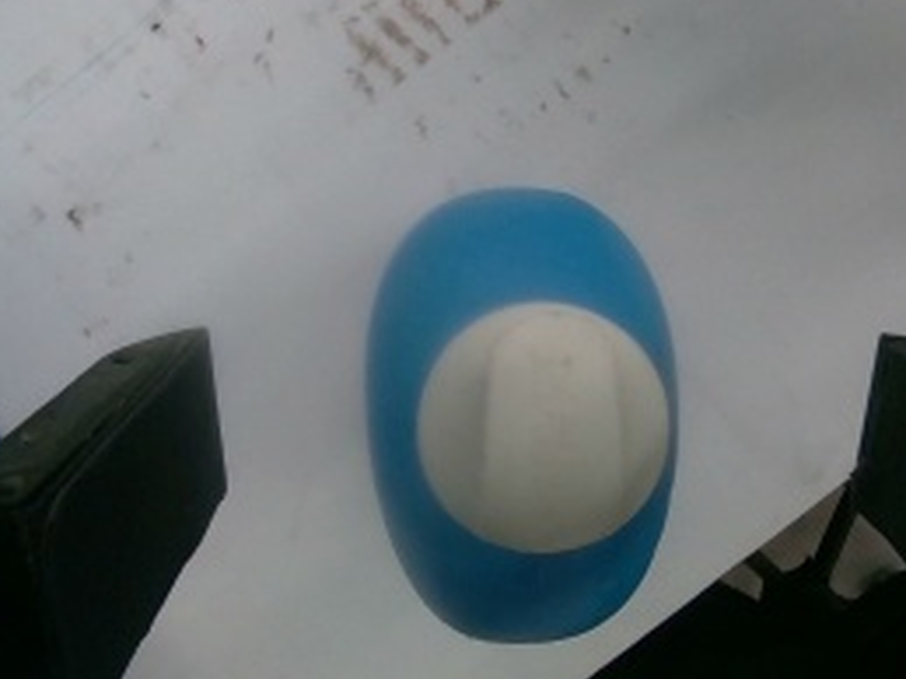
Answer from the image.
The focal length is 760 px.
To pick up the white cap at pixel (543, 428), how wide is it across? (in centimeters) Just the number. 3
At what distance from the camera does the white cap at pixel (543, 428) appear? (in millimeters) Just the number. 90
